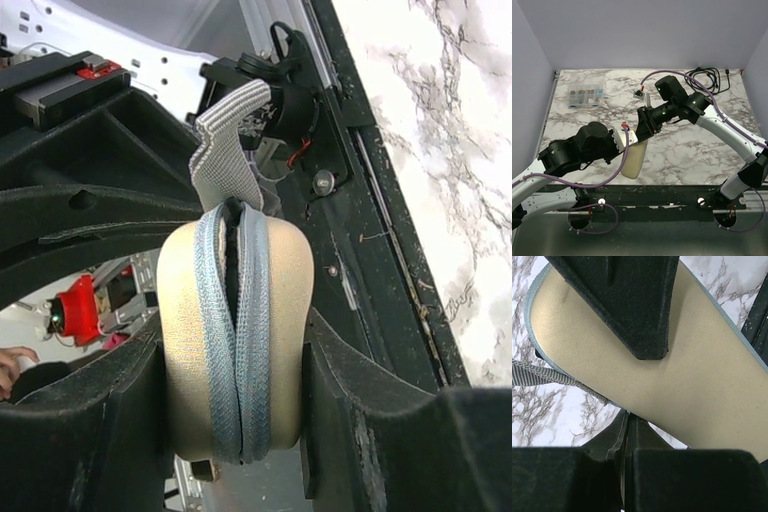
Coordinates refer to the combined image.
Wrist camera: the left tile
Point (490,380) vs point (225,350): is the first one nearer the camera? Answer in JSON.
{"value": false}
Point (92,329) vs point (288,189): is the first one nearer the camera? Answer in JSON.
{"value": false}
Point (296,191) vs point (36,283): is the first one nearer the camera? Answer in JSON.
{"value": false}
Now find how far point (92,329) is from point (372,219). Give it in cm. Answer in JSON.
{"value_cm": 79.4}
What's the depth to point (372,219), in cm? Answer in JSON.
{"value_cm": 44.1}
